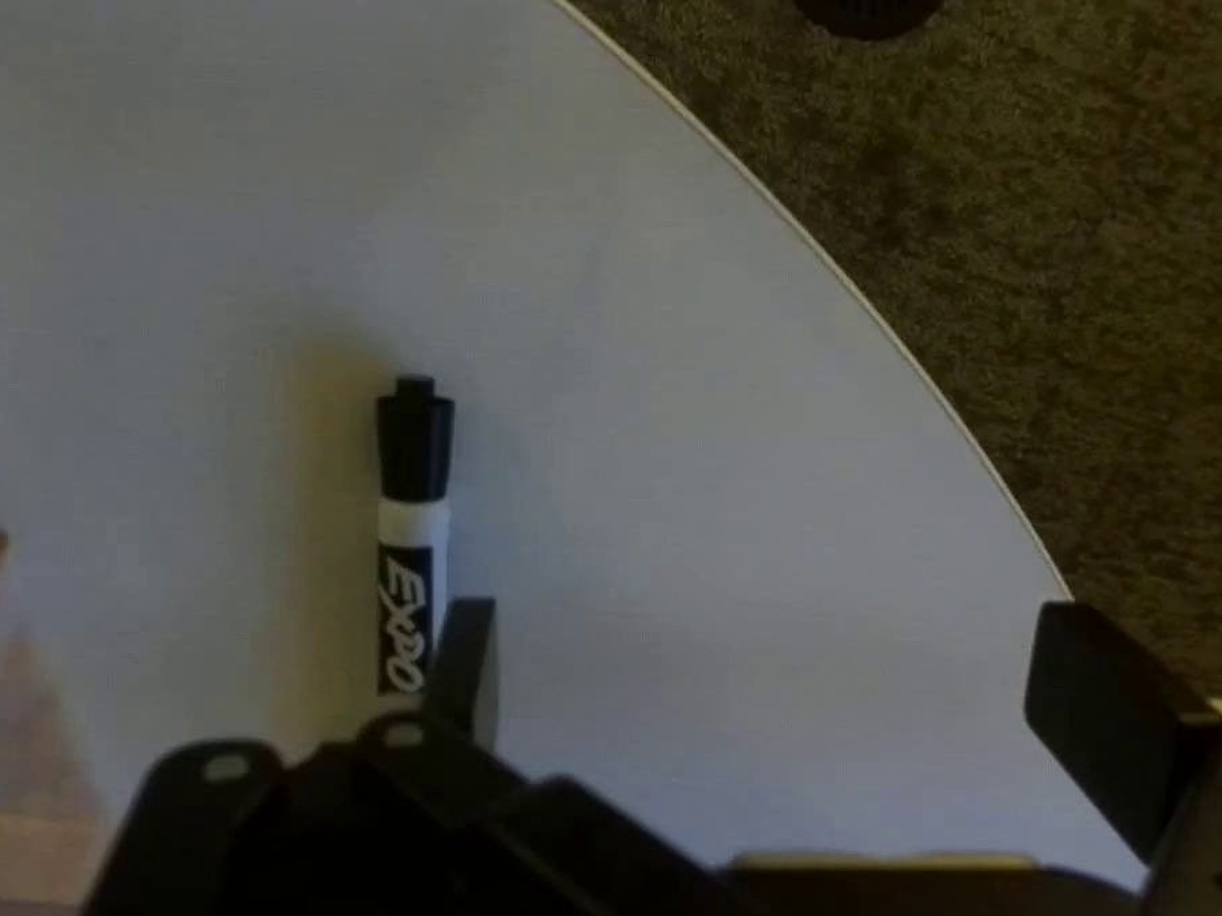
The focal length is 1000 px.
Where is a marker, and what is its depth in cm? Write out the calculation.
Pixel: (414, 413)
Edge pixels: (377, 538), (447, 538)
Size in the image = 447 − 377 = 70 px
True size ≈ 1.7 cm
Depth = focal length × true size / size in the image = 1000 × 1.7 / 70 = 24.3 cm
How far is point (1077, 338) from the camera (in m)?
1.130
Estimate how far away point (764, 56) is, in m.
0.970
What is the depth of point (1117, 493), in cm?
119.5
